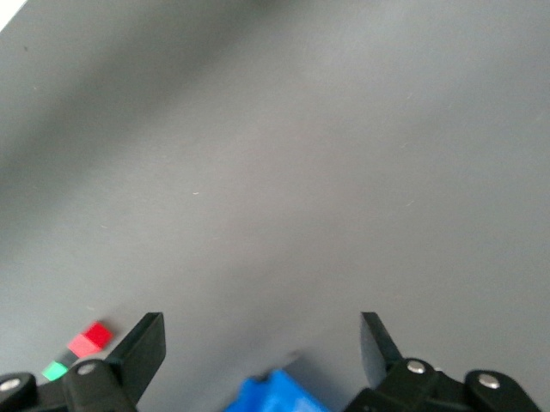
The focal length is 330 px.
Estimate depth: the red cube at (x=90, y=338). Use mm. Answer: roughly 493 mm
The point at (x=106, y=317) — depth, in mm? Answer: roughly 510 mm
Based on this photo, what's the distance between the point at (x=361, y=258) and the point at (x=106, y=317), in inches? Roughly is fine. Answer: roughly 16 in
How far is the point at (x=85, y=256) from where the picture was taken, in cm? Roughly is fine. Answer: roughly 48 cm
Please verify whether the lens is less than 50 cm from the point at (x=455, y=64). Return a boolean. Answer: true
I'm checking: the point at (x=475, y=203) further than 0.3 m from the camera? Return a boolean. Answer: true
